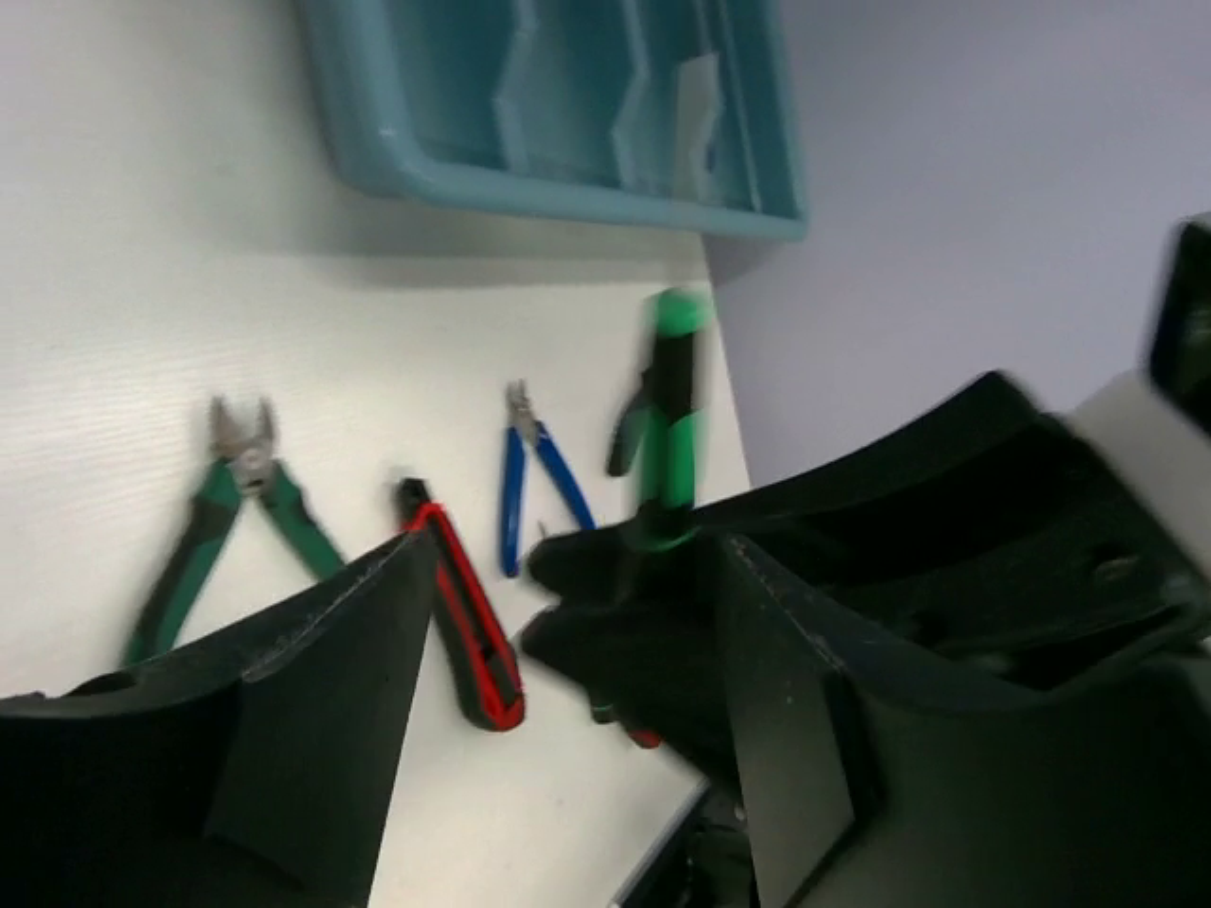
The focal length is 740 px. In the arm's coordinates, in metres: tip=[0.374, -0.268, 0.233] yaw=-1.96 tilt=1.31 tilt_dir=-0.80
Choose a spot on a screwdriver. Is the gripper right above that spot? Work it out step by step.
Screwdriver: at (666, 426)
Where the gripper would land: (102, 577)
Offset right in the image ≈ -0.011 m, after correcting for the viewing angle (in raw pixels, the point is right of the landing spot)
Offset up in the image ≈ 0.019 m
Image right, in the arm's axes = (cos(yaw), sin(yaw)) = (cos(-1.96), sin(-1.96)) = (-0.379, -0.925)
Image up, in the arm's axes = (-sin(yaw), cos(yaw)) = (0.925, -0.379)
Move = offset right · image right + offset up · image up = -0.011 · (-0.379, -0.925) + 0.019 · (0.925, -0.379) = (0.022, 0.003) m
Target = tip + move = (0.374, -0.268) + (0.022, 0.003) = (0.396, -0.265) m
Length of the move = √(0.022² + 0.003²) = 0.022 m
Lined up (within 0.02 m)? 0.022 ≥ 0.02, so no
